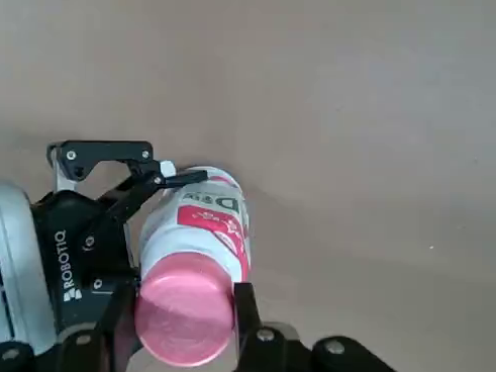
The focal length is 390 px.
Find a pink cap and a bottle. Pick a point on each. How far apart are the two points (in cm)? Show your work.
Pink cap: pixel (185, 303), depth ≈ 14.6 cm
Bottle: pixel (194, 241), depth ≈ 17.4 cm
Gap across the image ≈ 1.8 cm
Depth gap = 17.4 − 14.6 = 2.8 cm
Straight-line distance = √(gap across the image² + depth gap²) = √(1.8² + 2.8²) = 3.3 cm
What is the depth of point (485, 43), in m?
0.322
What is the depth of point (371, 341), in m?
0.356
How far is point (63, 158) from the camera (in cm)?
21.2
